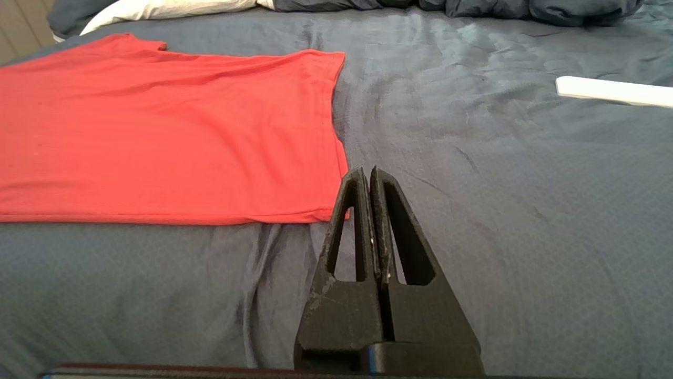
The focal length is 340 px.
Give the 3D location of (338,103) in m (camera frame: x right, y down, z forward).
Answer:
(0.001, -0.129, 0.507)

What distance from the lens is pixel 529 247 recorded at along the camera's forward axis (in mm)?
312

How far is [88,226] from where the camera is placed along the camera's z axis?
336 millimetres

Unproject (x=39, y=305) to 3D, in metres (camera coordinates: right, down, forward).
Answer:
(-0.238, 0.092, 0.269)

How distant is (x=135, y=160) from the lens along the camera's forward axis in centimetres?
39.8

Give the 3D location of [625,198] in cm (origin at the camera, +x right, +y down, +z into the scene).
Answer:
(29.6, 0.8, 34.6)

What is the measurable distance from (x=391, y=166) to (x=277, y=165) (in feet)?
0.424

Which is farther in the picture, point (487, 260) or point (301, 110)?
point (301, 110)

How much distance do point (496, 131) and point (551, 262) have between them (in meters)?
0.201

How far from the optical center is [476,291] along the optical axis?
0.949ft

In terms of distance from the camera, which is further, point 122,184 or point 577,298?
point 122,184

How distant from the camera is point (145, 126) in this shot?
453 millimetres

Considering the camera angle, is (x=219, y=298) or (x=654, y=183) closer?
(x=219, y=298)

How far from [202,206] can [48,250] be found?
5.39 inches

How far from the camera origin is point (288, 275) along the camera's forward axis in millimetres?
295

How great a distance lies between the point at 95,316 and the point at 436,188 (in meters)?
0.327

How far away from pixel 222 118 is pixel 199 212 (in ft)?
0.545

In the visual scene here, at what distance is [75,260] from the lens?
29.6cm

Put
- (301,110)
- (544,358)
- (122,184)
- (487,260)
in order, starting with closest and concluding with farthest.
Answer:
(544,358) → (487,260) → (122,184) → (301,110)

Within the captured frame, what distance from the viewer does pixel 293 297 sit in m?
0.280

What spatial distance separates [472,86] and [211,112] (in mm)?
397

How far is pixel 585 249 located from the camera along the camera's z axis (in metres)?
0.309

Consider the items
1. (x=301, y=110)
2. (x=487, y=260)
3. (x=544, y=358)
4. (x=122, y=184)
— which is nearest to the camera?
(x=544, y=358)
